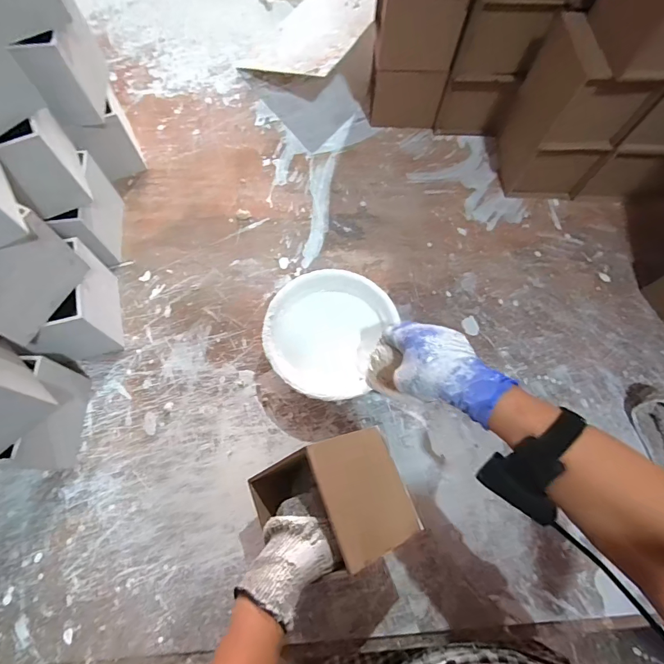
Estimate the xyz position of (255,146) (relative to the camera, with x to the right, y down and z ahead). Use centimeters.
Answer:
(-13.0, -31.4, 69.7)

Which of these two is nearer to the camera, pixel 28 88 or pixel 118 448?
pixel 28 88

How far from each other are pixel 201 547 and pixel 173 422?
0.154m

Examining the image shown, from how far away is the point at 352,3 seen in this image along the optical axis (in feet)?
2.322

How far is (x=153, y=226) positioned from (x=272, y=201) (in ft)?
0.618

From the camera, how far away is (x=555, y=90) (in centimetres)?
52.4

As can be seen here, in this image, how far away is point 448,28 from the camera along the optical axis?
56.4 centimetres

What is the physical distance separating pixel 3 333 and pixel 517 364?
2.032 feet

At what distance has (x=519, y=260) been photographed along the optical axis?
636 millimetres

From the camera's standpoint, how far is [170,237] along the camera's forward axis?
63.2 cm

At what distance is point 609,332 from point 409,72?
1.616 feet

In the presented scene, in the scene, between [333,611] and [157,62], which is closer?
[333,611]

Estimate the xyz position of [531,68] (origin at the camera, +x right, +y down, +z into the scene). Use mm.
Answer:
(281, -371, 579)

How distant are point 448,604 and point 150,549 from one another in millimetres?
346

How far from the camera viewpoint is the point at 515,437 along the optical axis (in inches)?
13.79

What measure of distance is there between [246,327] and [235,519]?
249mm

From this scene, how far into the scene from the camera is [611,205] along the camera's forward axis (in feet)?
2.257

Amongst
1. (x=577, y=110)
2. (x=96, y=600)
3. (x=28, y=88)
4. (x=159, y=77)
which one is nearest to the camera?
(x=28, y=88)

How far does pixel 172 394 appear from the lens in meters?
0.542

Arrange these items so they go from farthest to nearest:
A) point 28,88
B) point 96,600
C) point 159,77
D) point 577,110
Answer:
point 159,77
point 577,110
point 96,600
point 28,88

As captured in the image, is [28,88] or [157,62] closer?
[28,88]

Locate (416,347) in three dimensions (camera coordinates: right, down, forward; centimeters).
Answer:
(8.4, 1.5, 40.6)

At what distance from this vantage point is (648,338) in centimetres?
59.5
